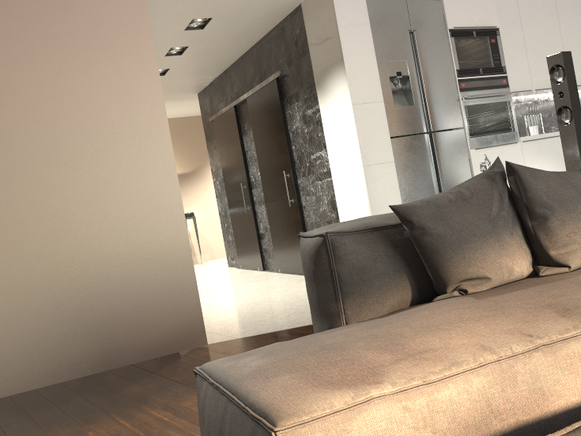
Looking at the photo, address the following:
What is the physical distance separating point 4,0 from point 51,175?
1033mm

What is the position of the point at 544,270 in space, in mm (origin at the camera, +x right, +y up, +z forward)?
(790, -163, 2120)

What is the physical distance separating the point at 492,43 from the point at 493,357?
18.2 feet

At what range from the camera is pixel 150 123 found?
14.2 feet

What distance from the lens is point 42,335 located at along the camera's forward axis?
4096mm

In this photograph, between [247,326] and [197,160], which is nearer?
[247,326]

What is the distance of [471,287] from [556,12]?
625 cm

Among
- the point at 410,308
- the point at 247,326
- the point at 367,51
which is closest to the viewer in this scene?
the point at 410,308

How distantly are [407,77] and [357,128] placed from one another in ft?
2.45

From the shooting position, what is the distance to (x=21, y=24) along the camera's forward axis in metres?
4.11

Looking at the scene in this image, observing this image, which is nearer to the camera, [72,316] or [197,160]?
[72,316]

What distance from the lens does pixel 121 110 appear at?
4.28 metres

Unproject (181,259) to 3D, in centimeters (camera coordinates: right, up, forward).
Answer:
(-67, -25, 438)

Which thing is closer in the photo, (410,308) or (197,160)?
(410,308)

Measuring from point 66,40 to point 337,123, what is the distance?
2.44 meters

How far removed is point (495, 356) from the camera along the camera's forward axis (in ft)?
4.96

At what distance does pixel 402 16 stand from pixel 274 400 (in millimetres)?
5032

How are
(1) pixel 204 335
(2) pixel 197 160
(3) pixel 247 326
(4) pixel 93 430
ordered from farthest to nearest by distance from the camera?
1. (2) pixel 197 160
2. (3) pixel 247 326
3. (1) pixel 204 335
4. (4) pixel 93 430

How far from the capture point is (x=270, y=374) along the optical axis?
1.65 meters

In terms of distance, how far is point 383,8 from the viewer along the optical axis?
583 cm

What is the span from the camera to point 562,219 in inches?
84.7

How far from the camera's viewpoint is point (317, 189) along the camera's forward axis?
6548mm

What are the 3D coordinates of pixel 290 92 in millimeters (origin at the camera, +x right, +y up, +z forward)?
(4, 1216, 6746)
